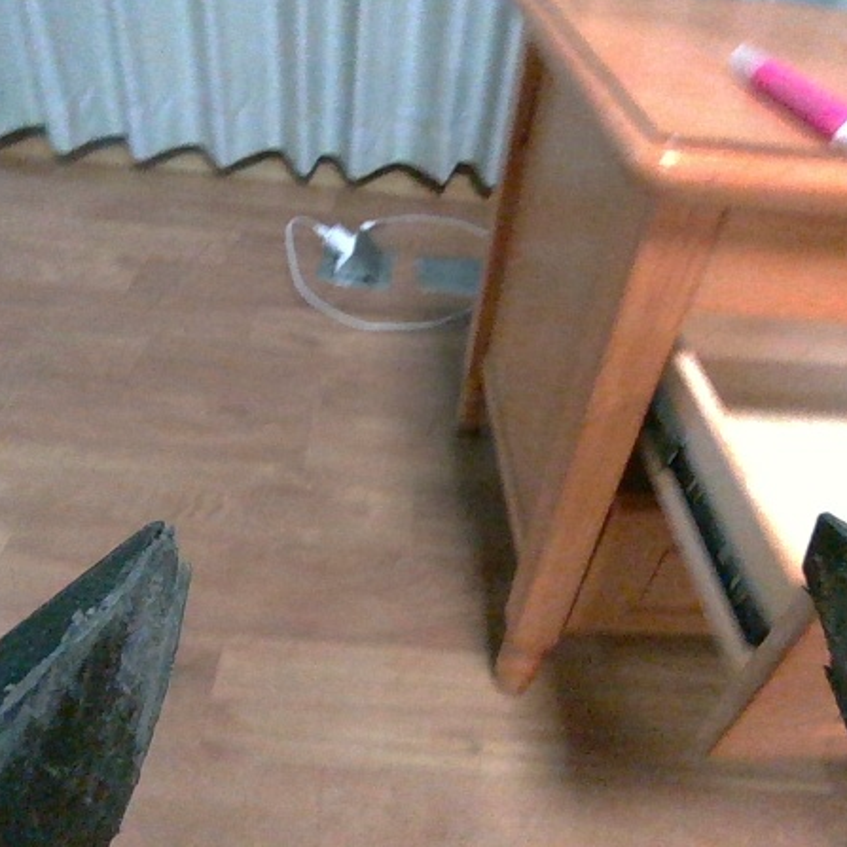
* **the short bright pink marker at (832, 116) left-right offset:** Right: 0.192 metres.
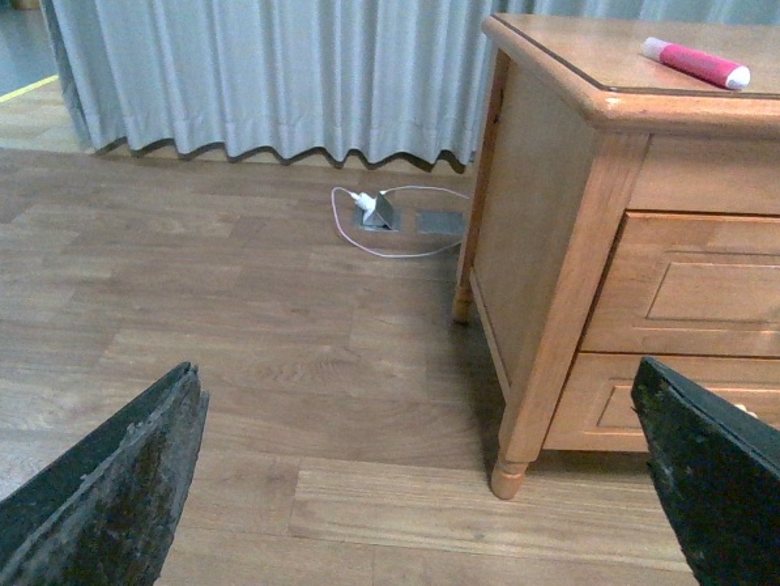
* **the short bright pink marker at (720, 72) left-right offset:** Right: 0.251 metres.
